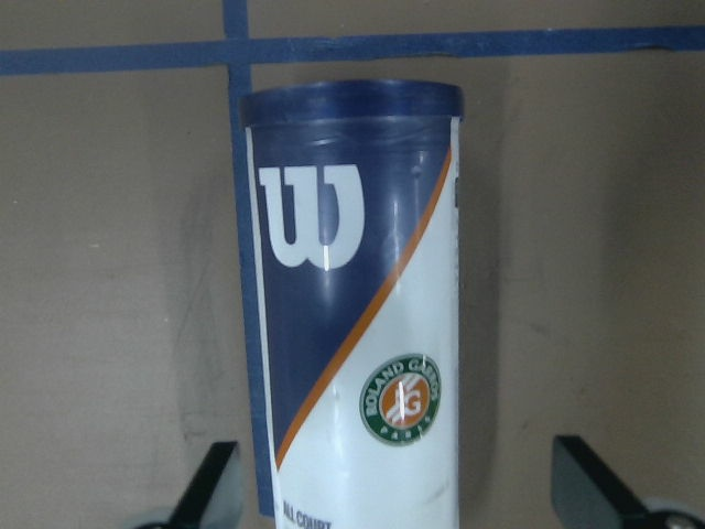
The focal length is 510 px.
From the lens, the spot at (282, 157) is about 15 centimeters away.
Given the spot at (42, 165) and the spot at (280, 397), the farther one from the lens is the spot at (42, 165).
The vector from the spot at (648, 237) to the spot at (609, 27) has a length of 9 centimeters.
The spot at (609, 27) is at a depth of 21 centimeters.
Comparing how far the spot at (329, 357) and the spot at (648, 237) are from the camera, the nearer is the spot at (329, 357).
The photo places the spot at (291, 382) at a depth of 17 centimeters.
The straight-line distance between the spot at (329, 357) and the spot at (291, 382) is 2 centimeters.
